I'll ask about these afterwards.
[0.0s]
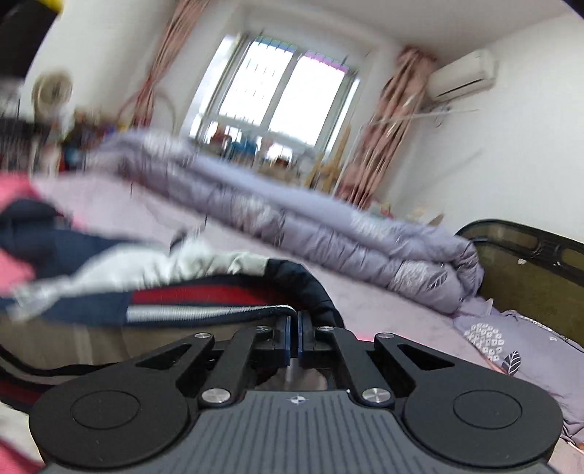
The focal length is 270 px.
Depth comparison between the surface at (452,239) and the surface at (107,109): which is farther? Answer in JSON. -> {"result": "surface at (107,109)"}
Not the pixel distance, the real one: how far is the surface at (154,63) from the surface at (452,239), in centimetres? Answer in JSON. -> {"result_cm": 278.4}
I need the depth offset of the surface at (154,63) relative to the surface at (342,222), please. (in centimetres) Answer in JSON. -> {"result_cm": 86.3}
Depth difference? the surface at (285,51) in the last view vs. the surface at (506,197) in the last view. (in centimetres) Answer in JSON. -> {"result_cm": 152.5}
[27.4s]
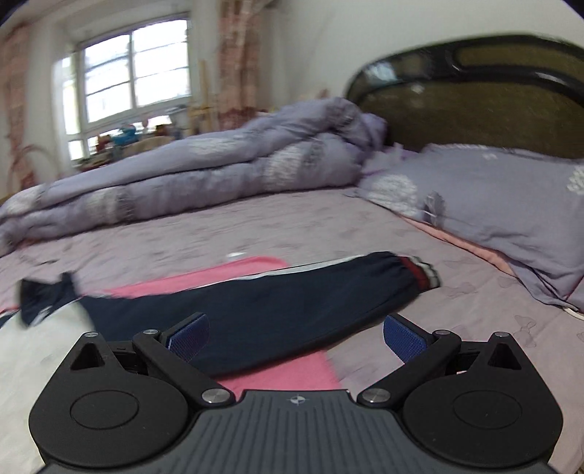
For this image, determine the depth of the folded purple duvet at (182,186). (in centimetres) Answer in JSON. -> {"result_cm": 79.7}
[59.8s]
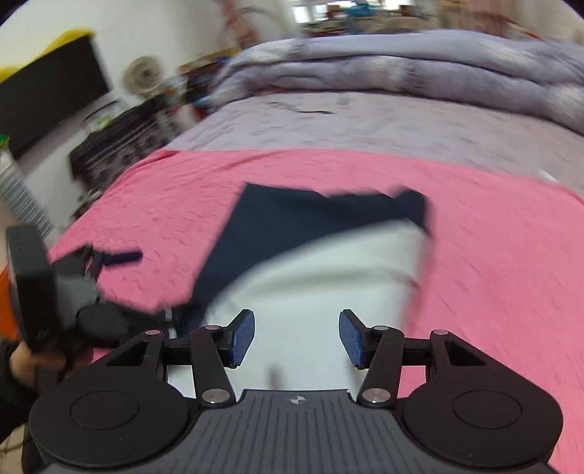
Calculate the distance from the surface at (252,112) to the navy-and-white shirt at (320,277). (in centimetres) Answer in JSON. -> {"result_cm": 86.9}
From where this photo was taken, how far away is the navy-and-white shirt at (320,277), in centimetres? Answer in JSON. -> {"result_cm": 24.0}
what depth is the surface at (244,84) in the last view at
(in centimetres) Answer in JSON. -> {"result_cm": 101.8}
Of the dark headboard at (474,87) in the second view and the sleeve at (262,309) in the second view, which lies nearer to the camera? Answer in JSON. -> {"result": "sleeve"}
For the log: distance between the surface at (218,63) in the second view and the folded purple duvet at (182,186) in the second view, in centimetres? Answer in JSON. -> {"result_cm": 165.6}
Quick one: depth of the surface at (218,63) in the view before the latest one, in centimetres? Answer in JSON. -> {"result_cm": 176.4}
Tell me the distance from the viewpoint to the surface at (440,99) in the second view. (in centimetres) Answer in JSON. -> {"result_cm": 74.0}
